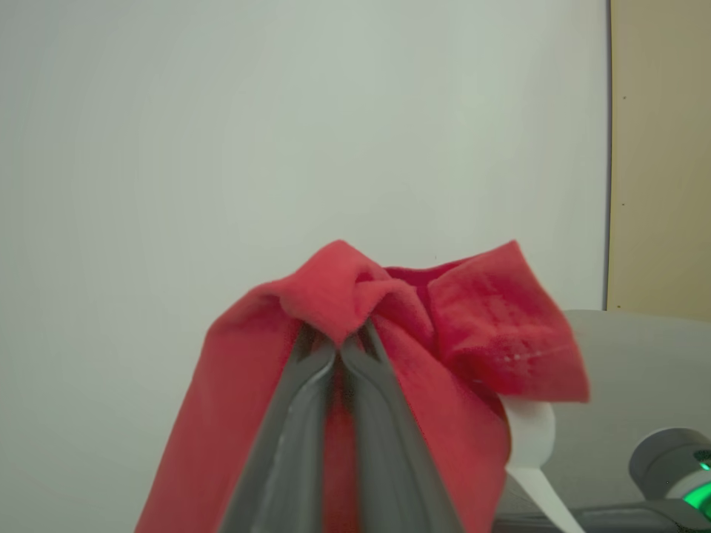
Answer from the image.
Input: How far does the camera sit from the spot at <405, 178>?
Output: Roughly 73.6cm from the viewpoint.
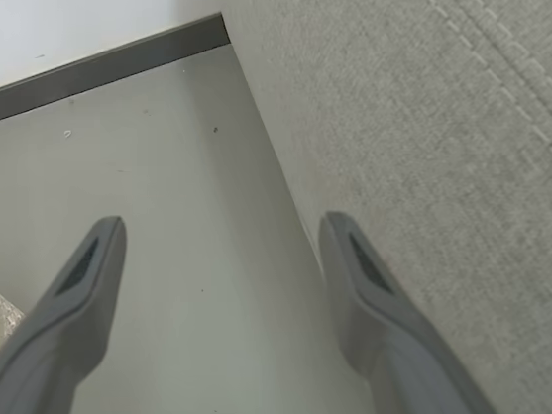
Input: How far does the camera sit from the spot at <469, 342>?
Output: Roughly 14.2cm from the viewpoint.
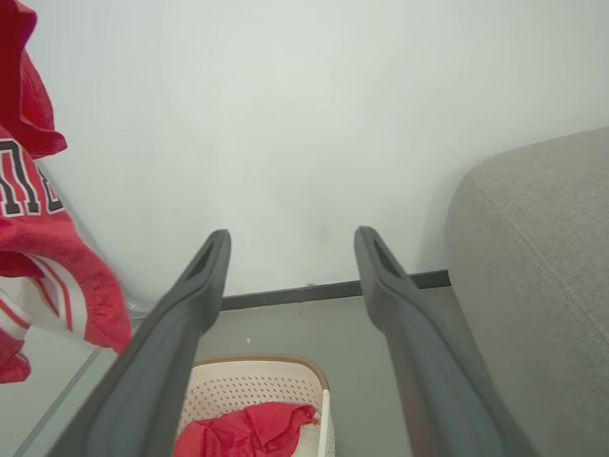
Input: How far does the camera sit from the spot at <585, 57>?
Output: Roughly 45.8cm from the viewpoint.
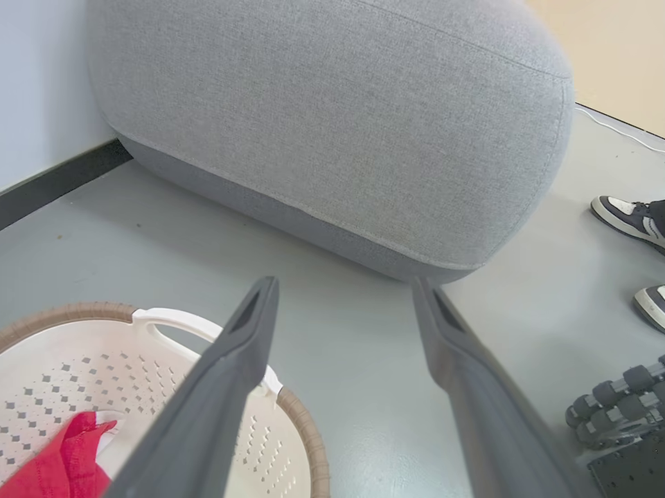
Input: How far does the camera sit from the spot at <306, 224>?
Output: Roughly 43.2cm from the viewpoint.
